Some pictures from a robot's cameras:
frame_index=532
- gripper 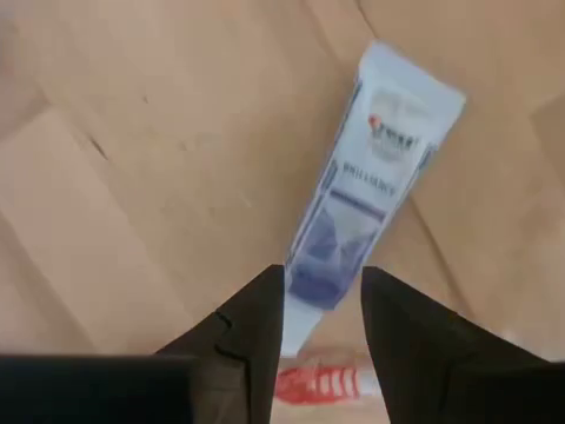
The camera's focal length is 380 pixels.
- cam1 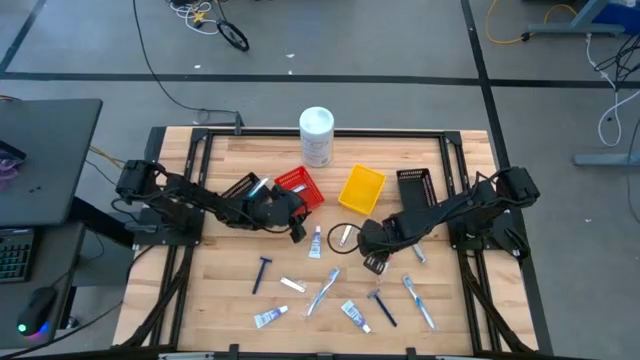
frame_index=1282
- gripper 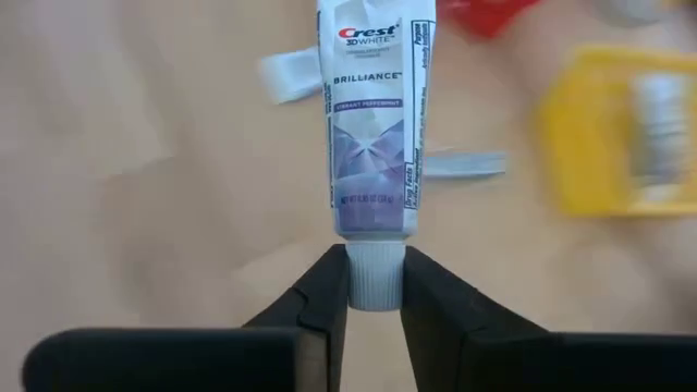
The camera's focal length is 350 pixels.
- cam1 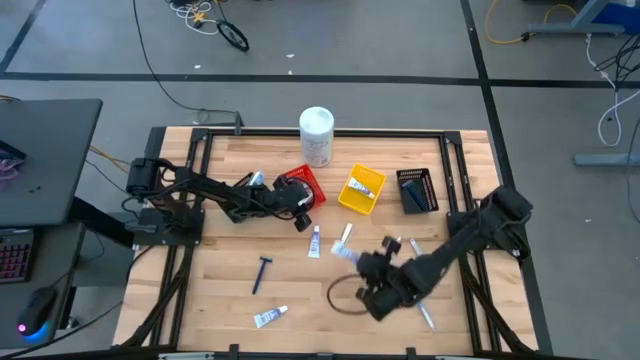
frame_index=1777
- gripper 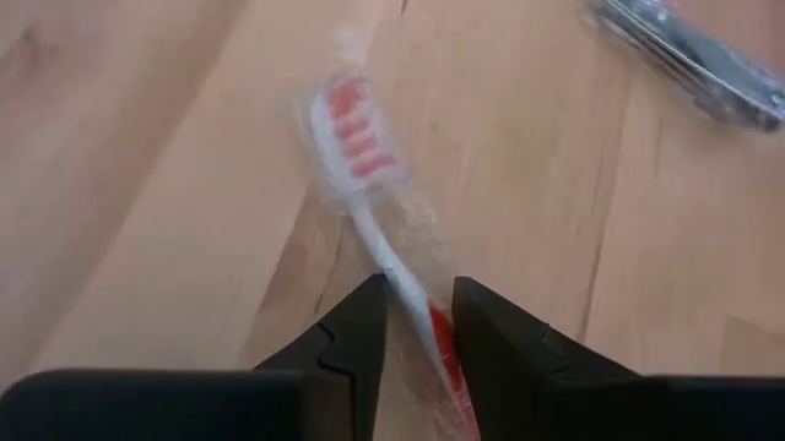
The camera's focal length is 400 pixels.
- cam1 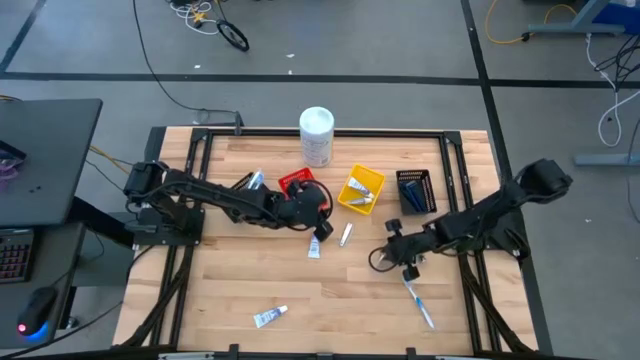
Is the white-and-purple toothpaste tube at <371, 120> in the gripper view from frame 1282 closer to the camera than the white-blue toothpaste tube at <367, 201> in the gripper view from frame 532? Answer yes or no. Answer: Yes.
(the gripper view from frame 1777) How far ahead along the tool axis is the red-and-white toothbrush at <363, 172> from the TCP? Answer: 1.1 cm.
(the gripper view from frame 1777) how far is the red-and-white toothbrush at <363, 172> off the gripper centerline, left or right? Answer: 1.8 cm to the left.
